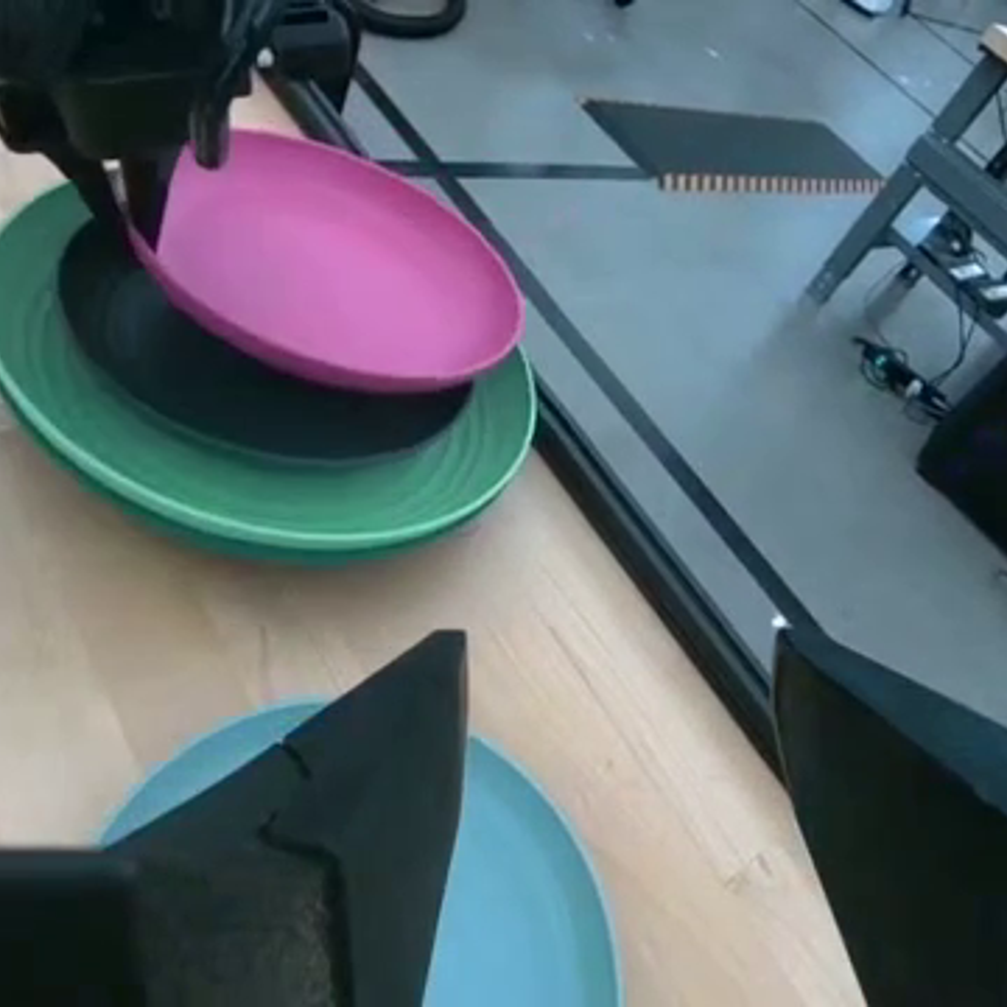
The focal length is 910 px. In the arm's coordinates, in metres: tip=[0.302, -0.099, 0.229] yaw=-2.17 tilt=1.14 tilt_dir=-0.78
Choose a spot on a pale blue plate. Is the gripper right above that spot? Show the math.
Pale blue plate: at (521, 952)
Where the gripper would land: below the picture
Gap right in the picture ≈ 0.083 m
Gap up in the picture ≈ 0.042 m
Picture right, in the arm's axes = (cos(yaw), sin(yaw)) = (cos(-2.17), sin(-2.17)) = (-0.564, -0.826)
Picture up, in the arm's axes = (-sin(yaw), cos(yaw)) = (0.826, -0.564)
Move = gap right * picture right + gap up * picture up = 0.083 * (-0.564, -0.826) + 0.042 * (0.826, -0.564) = (-0.012, -0.092) m
Target = tip + move = (0.302, -0.099) + (-0.012, -0.092) = (0.290, -0.191) m
Distance to move = sqrt((-0.012)^2 + (-0.092)^2) = 0.093 m
Lined up (within 0.02 m)? 0.093 >= 0.02, so no
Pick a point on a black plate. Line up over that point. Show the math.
Black plate: at (281, 418)
Where the gripper would land: below the picture
Gap right in the picture ≈ -0.048 m
Gap up in the picture ≈ 0.231 m
Picture right, in the arm's axes = (cos(yaw), sin(yaw)) = (cos(-2.17), sin(-2.17)) = (-0.564, -0.826)
Picture up, in the arm's axes = (-sin(yaw), cos(yaw)) = (0.826, -0.564)
Move = gap right * picture right + gap up * picture up = -0.048 * (-0.564, -0.826) + 0.231 * (0.826, -0.564) = (0.218, -0.091) m
Target = tip + move = (0.302, -0.099) + (0.218, -0.091) = (0.520, -0.190) m
Distance to move = sqrt(0.218^2 + (-0.091)^2) = 0.236 m
Lined up before moving (within 0.02 m)? 0.236 >= 0.02, so no
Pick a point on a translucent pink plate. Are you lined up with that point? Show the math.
Translucent pink plate: at (317, 261)
Where the gripper would land: below the picture
Gap right in the picture ≈ -0.051 m
Gap up in the picture ≈ 0.355 m
Picture right, in the arm's axes = (cos(yaw), sin(yaw)) = (cos(-2.17), sin(-2.17)) = (-0.564, -0.826)
Picture up, in the arm's axes = (-sin(yaw), cos(yaw)) = (0.826, -0.564)
Move = gap right * picture right + gap up * picture up = -0.051 * (-0.564, -0.826) + 0.355 * (0.826, -0.564) = (0.322, -0.158) m
Target = tip + move = (0.302, -0.099) + (0.322, -0.158) = (0.624, -0.257) m
Distance to move = sqrt(0.322^2 + (-0.158)^2) = 0.359 m
Lined up (within 0.02 m)? 0.359 >= 0.02, so no
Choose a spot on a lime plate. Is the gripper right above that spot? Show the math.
Lime plate: at (124, 443)
Where the gripper would land: below the picture
Gap right in the picture ≈ -0.103 m
Gap up in the picture ≈ 0.204 m
Picture right, in the arm's axes = (cos(yaw), sin(yaw)) = (cos(-2.17), sin(-2.17)) = (-0.564, -0.826)
Picture up, in the arm's axes = (-sin(yaw), cos(yaw)) = (0.826, -0.564)
Move = gap right * picture right + gap up * picture up = -0.103 * (-0.564, -0.826) + 0.204 * (0.826, -0.564) = (0.227, -0.030) m
Target = tip + move = (0.302, -0.099) + (0.227, -0.030) = (0.529, -0.129) m
Distance to move = sqrt(0.227^2 + (-0.030)^2) = 0.229 m
Lined up (within 0.02 m)? 0.229 >= 0.02, so no
